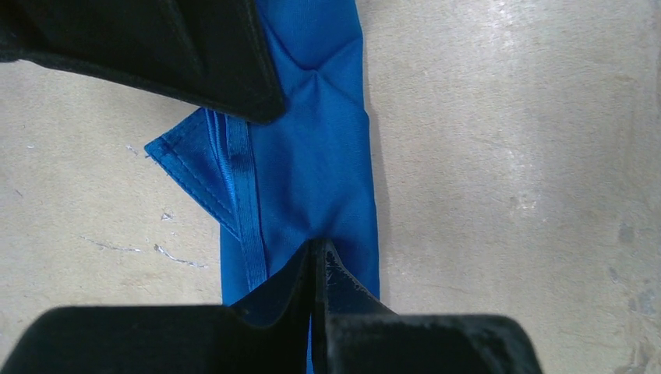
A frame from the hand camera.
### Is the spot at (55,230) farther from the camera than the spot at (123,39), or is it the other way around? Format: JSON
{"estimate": "spot at (55,230)"}

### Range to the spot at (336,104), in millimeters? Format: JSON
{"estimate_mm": 139}

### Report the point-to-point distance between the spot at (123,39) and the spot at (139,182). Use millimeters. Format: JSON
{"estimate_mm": 98}

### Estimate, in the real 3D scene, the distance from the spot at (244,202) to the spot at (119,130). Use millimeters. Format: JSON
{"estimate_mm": 79}

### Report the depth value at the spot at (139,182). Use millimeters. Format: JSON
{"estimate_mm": 171}

